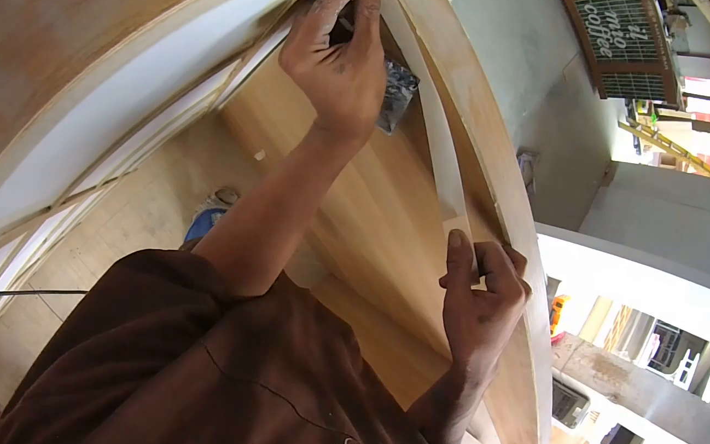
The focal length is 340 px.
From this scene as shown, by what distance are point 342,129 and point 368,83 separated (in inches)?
1.80

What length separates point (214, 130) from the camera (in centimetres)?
108.3

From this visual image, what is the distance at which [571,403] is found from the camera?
2122 millimetres

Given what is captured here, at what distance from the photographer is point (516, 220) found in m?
0.33

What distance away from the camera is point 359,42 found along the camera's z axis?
23.9 cm

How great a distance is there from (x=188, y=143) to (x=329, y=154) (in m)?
0.99

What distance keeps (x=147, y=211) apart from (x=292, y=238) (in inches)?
39.50

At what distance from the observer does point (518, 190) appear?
32.0 centimetres

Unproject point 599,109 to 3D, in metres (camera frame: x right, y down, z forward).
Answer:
(2.546, -1.159, 2.640)

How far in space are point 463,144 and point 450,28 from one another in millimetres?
106

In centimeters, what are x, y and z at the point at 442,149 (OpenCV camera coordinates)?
(7.7, -6.2, 28.1)

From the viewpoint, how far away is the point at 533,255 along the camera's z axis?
14.46 inches

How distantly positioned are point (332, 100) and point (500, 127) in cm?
16.1

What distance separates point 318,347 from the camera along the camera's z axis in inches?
14.56

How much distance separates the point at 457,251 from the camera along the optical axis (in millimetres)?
282

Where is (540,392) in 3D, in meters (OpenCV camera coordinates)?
(0.358, 0.311, 0.502)

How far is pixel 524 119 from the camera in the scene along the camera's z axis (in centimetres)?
219.0

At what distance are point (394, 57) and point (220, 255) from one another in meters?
0.24
